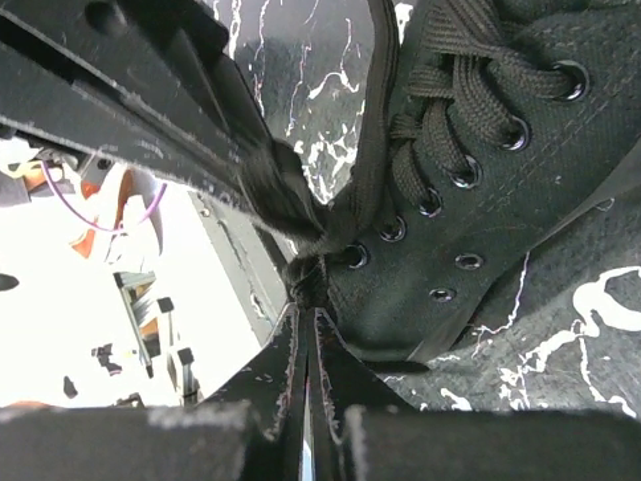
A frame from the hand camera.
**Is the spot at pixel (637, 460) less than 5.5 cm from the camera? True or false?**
true

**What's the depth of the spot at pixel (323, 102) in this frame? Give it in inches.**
11.2 in

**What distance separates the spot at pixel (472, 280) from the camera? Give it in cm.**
16.1 cm

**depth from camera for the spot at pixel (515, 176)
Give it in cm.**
12.7 cm

